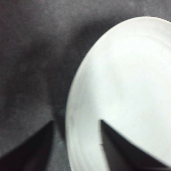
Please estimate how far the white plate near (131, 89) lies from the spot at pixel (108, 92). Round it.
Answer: 3 centimeters.
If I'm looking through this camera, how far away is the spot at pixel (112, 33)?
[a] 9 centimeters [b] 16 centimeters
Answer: [b] 16 centimeters
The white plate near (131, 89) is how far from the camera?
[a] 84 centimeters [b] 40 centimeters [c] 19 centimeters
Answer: [c] 19 centimeters
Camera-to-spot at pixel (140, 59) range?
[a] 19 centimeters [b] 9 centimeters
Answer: [a] 19 centimeters
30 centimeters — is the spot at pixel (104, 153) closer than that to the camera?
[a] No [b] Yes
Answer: [b] Yes
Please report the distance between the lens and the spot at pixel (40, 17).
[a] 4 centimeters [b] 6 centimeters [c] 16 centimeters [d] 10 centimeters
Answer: [c] 16 centimeters
